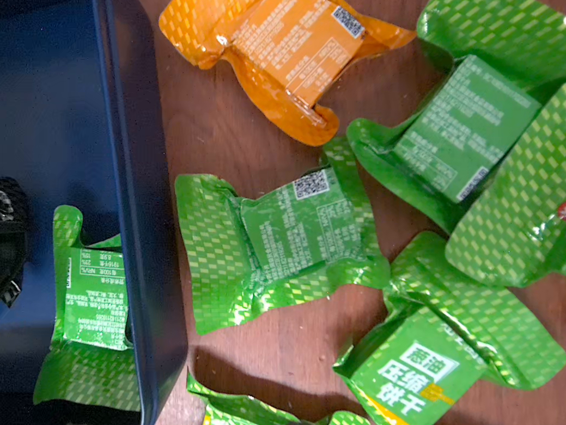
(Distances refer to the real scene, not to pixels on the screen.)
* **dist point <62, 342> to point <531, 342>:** 0.195 m
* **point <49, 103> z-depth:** 0.166 m
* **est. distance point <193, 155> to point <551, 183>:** 0.134 m
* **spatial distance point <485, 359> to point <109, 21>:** 0.180 m
